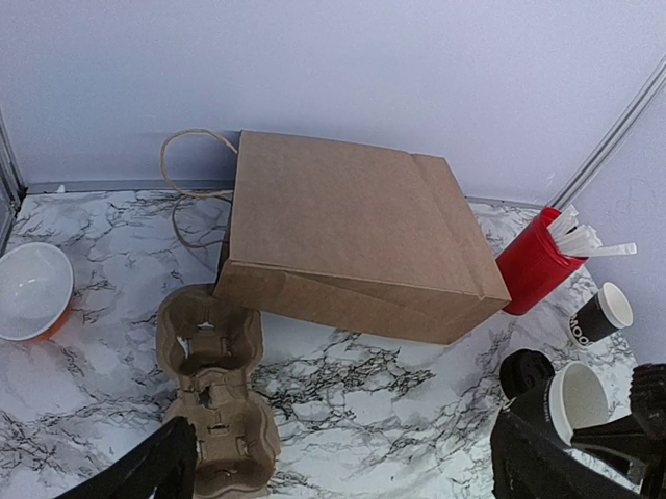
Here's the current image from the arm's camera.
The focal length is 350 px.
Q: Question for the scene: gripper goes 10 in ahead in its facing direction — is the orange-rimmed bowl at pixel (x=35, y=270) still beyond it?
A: No.
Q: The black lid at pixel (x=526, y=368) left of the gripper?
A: No.
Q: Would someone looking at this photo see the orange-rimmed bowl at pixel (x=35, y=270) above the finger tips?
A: Yes.
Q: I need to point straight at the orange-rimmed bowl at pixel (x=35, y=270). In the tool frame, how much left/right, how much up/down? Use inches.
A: Left 13.6 in, down 2.0 in.
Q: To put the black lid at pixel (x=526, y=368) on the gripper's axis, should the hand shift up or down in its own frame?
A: Down.
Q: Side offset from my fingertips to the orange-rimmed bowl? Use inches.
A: Left 13.6 in.
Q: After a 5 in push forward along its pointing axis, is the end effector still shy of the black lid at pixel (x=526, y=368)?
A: Yes.
